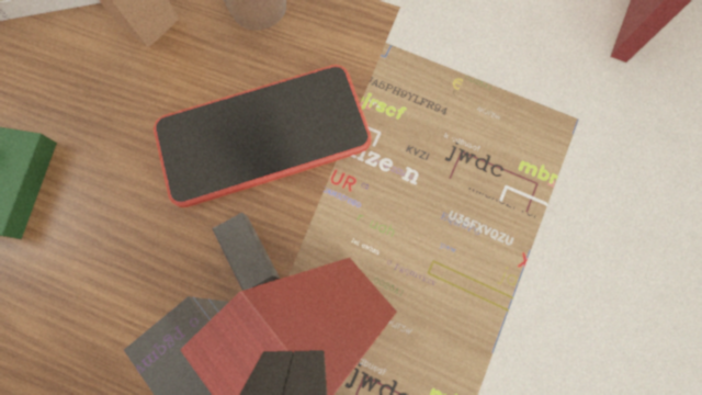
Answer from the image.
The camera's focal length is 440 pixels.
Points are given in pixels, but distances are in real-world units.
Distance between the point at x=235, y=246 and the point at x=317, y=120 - 10.3 cm
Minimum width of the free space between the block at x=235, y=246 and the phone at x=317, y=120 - 2.0 cm
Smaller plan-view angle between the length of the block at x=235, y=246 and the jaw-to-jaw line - 61°
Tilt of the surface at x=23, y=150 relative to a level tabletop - 0°
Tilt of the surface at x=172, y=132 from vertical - 90°
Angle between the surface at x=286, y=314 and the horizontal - 72°
